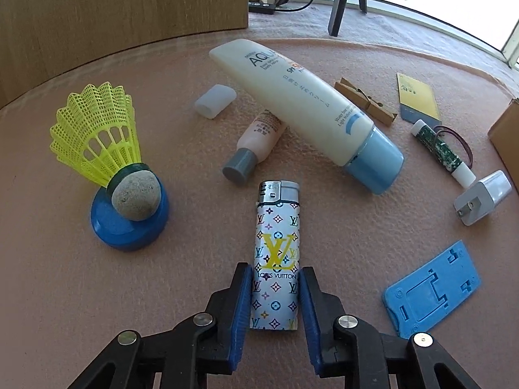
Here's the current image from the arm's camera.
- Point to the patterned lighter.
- (276, 250)
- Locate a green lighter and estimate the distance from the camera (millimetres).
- I can't answer that: there isn't a green lighter in the photo.
